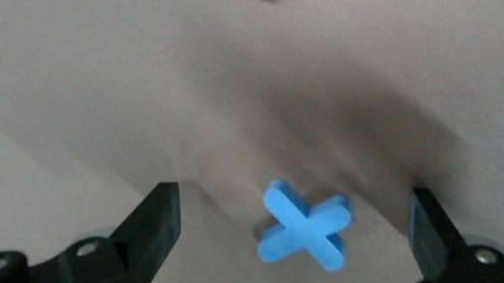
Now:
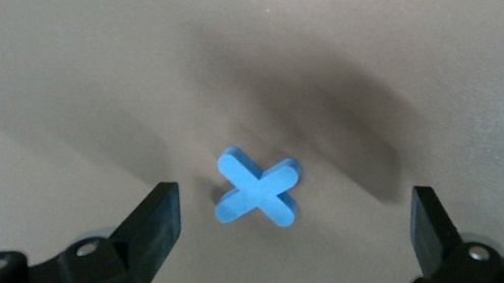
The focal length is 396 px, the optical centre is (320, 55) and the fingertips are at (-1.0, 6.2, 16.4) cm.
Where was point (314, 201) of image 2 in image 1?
[365, 243]
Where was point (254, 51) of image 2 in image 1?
[307, 77]
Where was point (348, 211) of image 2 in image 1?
[402, 257]
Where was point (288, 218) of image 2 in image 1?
[337, 261]
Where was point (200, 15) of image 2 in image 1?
[251, 38]
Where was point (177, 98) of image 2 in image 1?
[222, 124]
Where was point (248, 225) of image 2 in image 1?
[294, 266]
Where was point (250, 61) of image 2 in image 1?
[302, 88]
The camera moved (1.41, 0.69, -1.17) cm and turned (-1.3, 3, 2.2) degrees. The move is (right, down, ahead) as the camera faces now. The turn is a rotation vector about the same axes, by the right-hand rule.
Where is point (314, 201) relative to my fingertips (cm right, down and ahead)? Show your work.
In image 1: (365, 243)
Lens distortion: small
With the camera's turn undone = (365, 243) rotated by (1.3, -3, -2.2) degrees = (351, 230)
Shift in x = 351 − 314 = 37 px
Pixels from centre = 351 − 320 = 31 px
Depth = (focal length × move right − pixels from centre × move ahead) / shift = (396 × 1.41 − 31 × (-1.17)) / 37 = (558.36 − (-36.27)) / 37 = 594.63 / 37 = 16.1 cm
Right of the camera = (x − centre x) × depth / focal length = (314 − 320) × 16.1 / 396 = -0.2 cm
Down from the camera = (y − centre y) × depth / focal length = (201 − 55) × 16.1 / 396 = 5.9 cm
Offset = (right, down, depth) − fingertips = (-0.2, 5.9, 16.1) − (-1.0, 6.2, 16.4) = (0.8, -0.3, -0.3) cm
Between the fingers? yes
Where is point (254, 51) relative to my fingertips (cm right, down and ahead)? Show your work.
In image 1: (307, 77)
Lens distortion: small
With the camera's turn undone = (307, 77) rotated by (1.3, -3, -2.2) degrees = (287, 69)
Shift in x = 287 − 254 = 33 px
Pixels from centre = 287 − 320 = -33 px
Depth = (focal length × move right − pixels from centre × move ahead) / shift = (396 × 1.41 − (-33) × (-1.17)) / 33 = (558.36 − 38.61) / 33 = 519.75 / 33 = 15.8 cm
Right of the camera = (x − centre x) × depth / focal length = (254 − 320) × 15.8 / 396 = -2.6 cm
Down from the camera = (y − centre y) × depth / focal length = (51 − 55) × 15.8 / 396 = -0.2 cm
Offset = (right, down, depth) − fingertips = (-2.6, -0.2, 15.8) − (-1.0, 6.2, 16.4) = (-1.6, -6.4, -0.6) cm
Between the fingers? no
